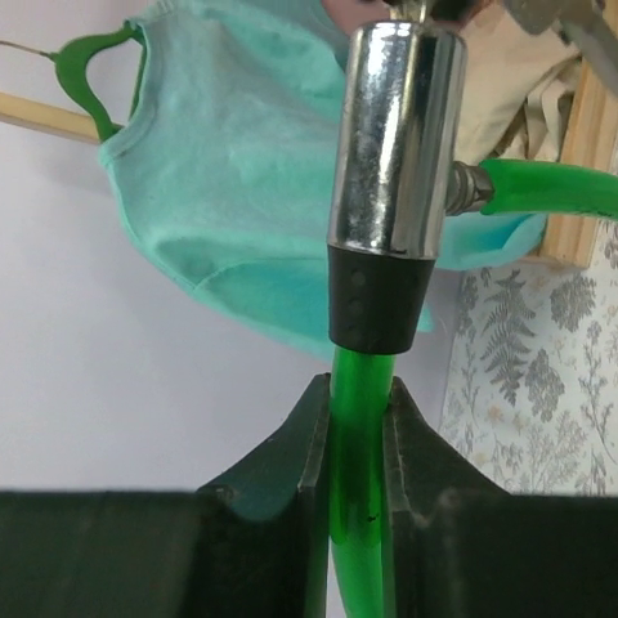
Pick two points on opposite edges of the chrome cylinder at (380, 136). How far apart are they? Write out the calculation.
Actual size ≈ 2.0 cm
Edge pixels: (341, 132), (453, 145)
Size in the image = √((453 - 341)² + (145 - 132)²) = 113 px
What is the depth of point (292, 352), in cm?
68.2
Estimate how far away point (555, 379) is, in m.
0.556
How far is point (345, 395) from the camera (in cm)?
11.0
